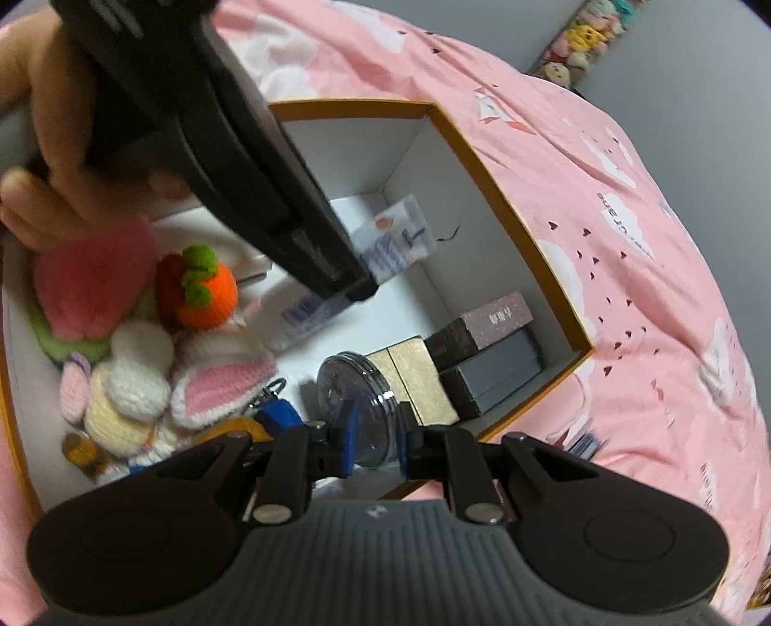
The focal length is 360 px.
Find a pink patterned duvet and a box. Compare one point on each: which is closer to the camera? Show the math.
Pink patterned duvet: at (668, 385), depth ≈ 40.3 cm
Box: at (477, 329), depth ≈ 20.7 cm
Comparison: 20.7 < 40.3
Answer: box
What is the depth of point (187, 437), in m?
0.163
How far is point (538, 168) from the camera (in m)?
0.441
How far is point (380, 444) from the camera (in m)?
0.191
